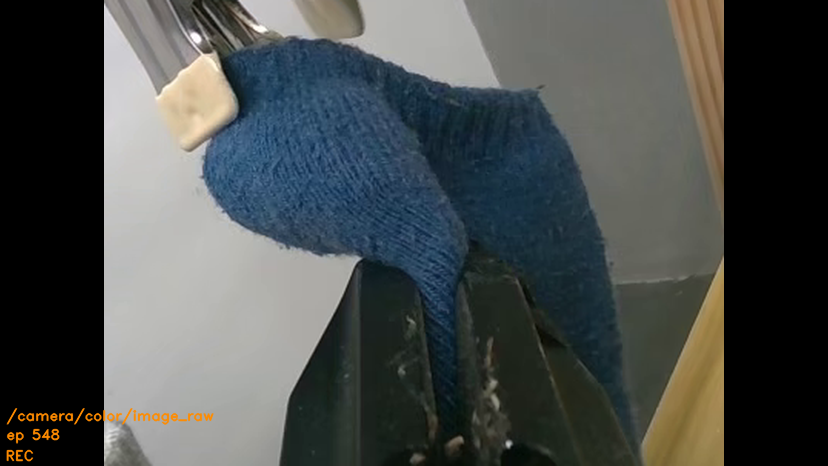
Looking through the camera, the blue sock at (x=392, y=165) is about 8.3cm away.
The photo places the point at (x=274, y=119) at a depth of 8.9cm.
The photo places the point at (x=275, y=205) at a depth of 8.6cm.
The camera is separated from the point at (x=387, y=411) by 6.3cm.
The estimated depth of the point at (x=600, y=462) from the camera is 6.3cm.
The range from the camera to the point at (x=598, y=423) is 6.6cm.
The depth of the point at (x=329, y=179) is 8.2cm.
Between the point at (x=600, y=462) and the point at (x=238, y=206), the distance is 5.9cm.
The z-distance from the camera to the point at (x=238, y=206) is 9.1cm.
